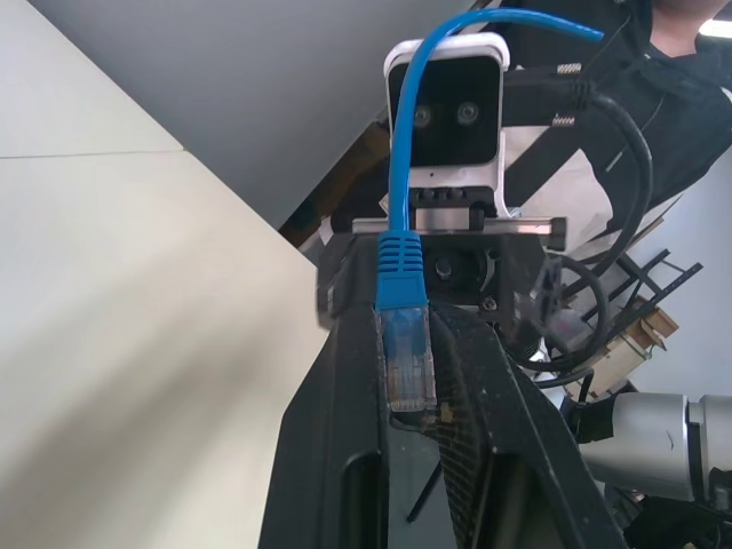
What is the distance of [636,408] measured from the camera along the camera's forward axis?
1.057 ft

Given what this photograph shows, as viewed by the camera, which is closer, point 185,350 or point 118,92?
point 185,350

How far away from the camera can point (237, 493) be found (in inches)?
10.91

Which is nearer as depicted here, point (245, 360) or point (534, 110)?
point (534, 110)

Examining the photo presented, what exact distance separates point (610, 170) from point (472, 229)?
690mm

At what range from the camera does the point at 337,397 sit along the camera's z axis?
6.6 centimetres

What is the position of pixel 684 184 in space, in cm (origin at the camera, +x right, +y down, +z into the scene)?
(54.1, -15.6, 75.7)

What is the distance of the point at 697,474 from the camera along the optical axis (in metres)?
0.29

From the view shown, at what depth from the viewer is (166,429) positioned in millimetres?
275

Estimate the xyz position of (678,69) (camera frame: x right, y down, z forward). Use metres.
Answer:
(0.483, -0.321, 0.687)

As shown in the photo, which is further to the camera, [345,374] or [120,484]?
[120,484]

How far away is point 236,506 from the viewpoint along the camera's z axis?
27.1 centimetres

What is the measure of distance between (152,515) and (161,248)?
23.6 cm

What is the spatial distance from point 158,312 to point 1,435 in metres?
0.14

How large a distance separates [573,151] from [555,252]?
0.65 metres

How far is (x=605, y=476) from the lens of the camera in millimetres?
324

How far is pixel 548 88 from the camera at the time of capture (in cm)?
16.9

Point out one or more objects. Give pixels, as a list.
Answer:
- blue cable [403, 287]
